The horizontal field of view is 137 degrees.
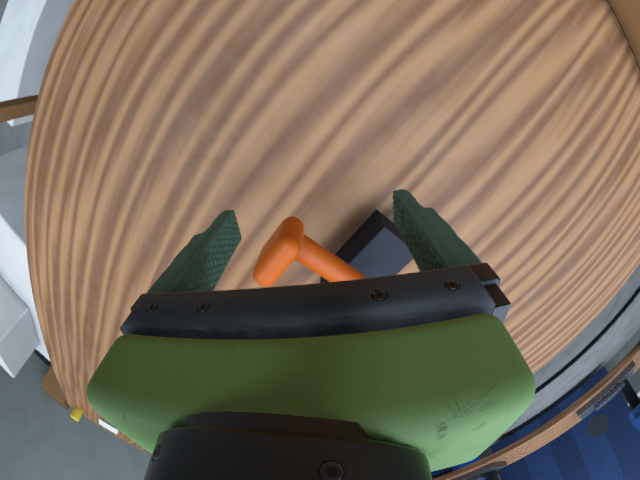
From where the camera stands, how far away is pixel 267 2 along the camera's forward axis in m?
0.221

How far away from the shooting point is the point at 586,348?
1537mm

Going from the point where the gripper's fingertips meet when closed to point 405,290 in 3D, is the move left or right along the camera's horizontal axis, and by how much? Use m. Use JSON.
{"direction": "right", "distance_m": 0.027}

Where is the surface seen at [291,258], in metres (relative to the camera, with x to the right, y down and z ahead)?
(-0.022, 0.014, 0.206)

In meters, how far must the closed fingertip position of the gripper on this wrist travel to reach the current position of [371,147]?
0.167

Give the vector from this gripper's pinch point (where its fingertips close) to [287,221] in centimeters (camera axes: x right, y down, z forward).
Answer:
(-2.4, 0.1, 4.5)

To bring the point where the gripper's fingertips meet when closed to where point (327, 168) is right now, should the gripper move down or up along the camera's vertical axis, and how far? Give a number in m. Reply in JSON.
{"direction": "up", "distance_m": 0.070}

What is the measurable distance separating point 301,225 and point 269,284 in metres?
0.058

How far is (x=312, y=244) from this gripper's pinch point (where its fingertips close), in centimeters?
7.5

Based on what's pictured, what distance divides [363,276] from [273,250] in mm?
113

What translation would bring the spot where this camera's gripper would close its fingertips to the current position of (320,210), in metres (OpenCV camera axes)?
(0.005, -0.021, 0.161)

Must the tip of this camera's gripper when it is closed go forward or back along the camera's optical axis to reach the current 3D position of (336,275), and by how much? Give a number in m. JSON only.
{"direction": "forward", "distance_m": 0.078}

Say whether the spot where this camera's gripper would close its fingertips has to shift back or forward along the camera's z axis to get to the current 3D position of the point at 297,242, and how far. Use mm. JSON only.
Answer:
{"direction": "forward", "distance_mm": 22}

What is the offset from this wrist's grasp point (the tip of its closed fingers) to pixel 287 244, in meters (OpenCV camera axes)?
(-0.020, 0.021, 0.017)

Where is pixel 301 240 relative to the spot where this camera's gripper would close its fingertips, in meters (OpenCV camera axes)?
(-0.011, 0.018, 0.032)

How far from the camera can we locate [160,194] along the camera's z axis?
0.336 meters

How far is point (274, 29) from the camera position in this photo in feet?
0.785

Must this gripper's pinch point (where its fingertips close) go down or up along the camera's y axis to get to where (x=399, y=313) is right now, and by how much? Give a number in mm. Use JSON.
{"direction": "down", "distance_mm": 35}

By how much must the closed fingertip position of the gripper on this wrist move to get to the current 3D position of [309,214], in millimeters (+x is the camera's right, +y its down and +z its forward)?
(-9, -16, 164)
